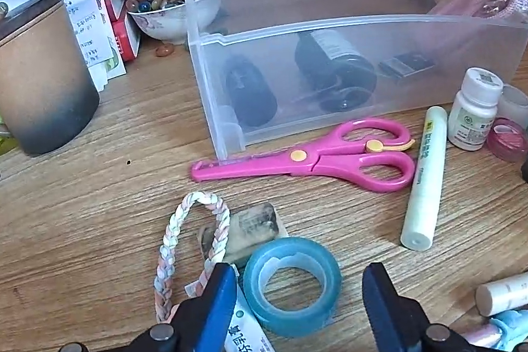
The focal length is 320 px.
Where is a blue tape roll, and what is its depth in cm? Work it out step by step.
Pixel: (289, 252)
Edge pixels: (244, 271), (336, 301)
Span in the image = sqrt((336 - 244)^2 + (301 - 271)^2) = 97 px
Physical span ≈ 3.8 cm
Distance = focal length * physical span / span in the image = 320 * 3.8 / 97 = 12.5 cm
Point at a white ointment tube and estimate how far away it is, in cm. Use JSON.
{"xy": [425, 198], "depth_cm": 14.9}
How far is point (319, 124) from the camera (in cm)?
19.9
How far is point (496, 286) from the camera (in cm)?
11.7
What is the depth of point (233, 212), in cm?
16.4
